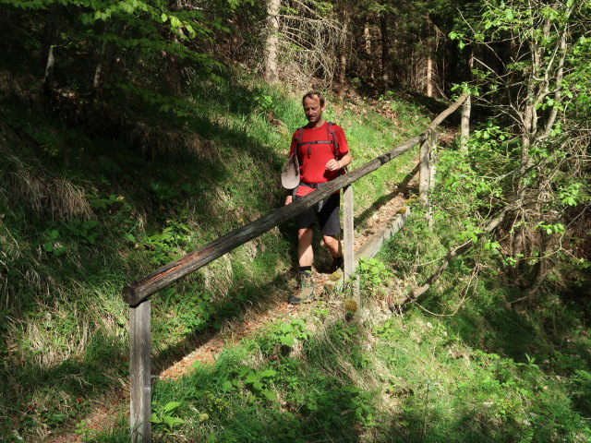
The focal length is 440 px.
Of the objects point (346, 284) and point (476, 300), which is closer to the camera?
point (346, 284)

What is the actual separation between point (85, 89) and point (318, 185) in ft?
10.3

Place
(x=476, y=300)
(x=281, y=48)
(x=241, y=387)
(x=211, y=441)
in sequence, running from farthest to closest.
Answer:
(x=281, y=48)
(x=476, y=300)
(x=241, y=387)
(x=211, y=441)

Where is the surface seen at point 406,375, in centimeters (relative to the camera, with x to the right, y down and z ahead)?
(112, 154, 442)

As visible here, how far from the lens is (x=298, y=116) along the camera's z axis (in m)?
9.16

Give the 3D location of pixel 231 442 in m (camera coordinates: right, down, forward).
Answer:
(-0.42, 1.44, 2.86)

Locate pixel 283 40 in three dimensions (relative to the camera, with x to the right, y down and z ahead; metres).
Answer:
(-0.26, -4.11, 9.99)

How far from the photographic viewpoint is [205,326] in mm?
4207

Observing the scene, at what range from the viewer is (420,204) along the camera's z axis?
732cm

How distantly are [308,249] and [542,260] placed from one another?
5.20 meters

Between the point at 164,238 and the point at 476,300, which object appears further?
the point at 476,300

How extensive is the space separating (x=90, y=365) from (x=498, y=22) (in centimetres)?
540

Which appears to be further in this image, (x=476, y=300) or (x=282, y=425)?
(x=476, y=300)

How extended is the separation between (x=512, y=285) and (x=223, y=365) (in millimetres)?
7045

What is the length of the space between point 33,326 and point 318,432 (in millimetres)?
2304

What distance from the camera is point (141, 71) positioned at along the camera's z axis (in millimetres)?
6816

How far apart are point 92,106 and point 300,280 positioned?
10.4 ft

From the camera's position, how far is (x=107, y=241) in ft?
14.0

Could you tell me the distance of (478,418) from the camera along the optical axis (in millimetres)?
4359

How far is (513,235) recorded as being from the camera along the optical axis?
8.74 m

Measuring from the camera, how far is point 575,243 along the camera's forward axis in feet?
30.6

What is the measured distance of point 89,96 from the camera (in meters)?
5.20

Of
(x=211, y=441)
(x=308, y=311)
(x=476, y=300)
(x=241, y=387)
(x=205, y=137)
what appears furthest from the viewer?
(x=476, y=300)
